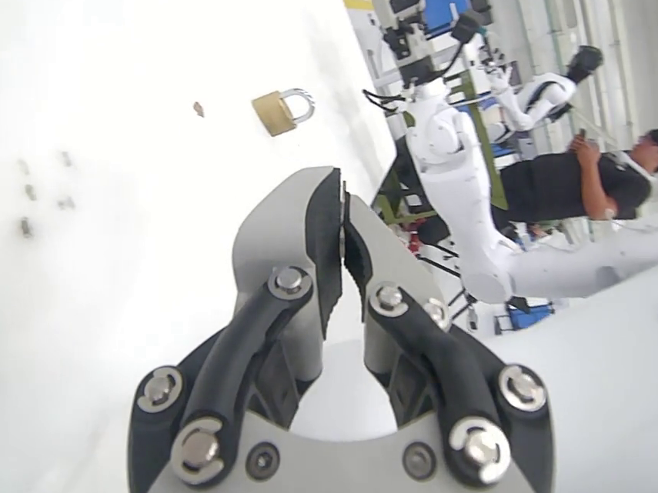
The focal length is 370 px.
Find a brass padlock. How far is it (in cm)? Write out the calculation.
Location: (272, 109)
Opposite edges: (278, 91), (293, 129)
Size in the image = √((293 − 278)² + (129 − 91)²) = 41 px
Real size ≈ 4.2 cm
Depth = focal length × real size / size in the image = 370 × 4.2 / 41 = 37.9 cm
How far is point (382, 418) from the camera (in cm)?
40.4
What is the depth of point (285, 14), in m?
0.511
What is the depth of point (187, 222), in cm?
28.1
